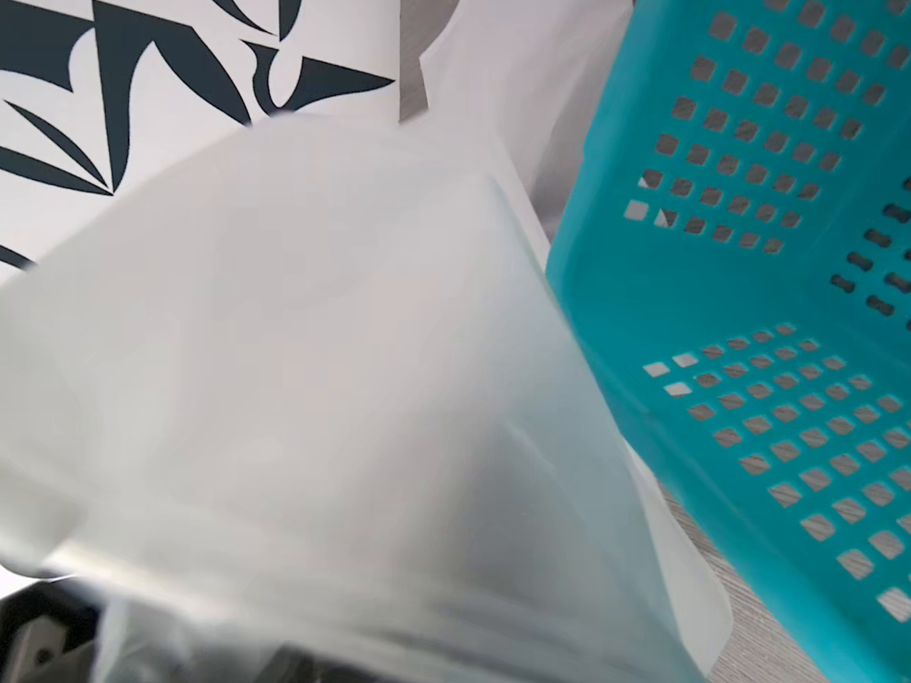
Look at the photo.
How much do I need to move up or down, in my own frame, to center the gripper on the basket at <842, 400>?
up by 0.5 in
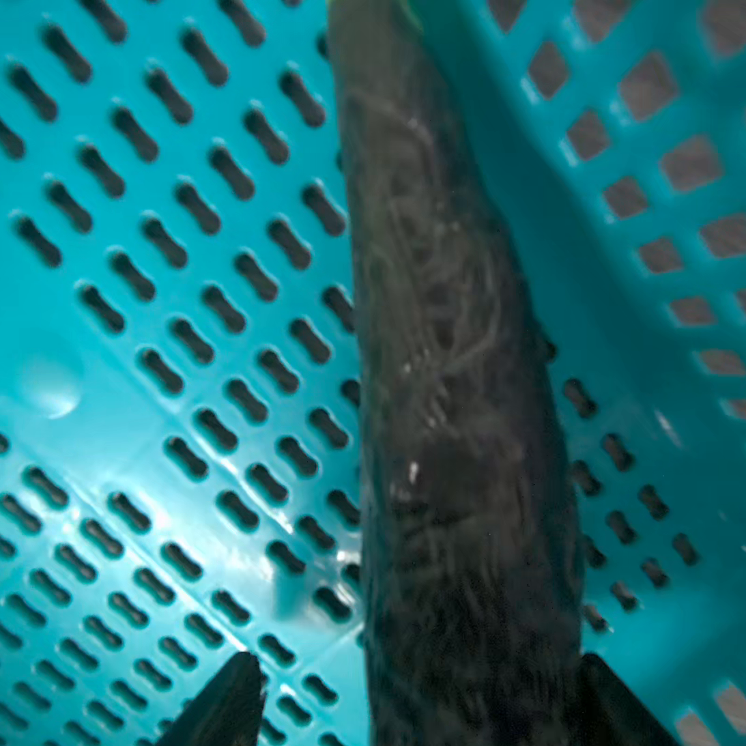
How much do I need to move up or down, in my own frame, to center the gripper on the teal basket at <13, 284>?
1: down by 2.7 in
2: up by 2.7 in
2
